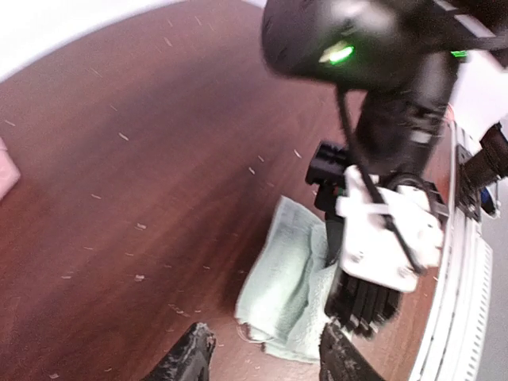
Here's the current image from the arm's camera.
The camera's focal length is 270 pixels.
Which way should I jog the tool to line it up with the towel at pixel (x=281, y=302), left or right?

Right

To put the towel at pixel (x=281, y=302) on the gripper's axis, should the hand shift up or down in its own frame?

Down

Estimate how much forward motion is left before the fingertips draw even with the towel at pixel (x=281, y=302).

3.7 in

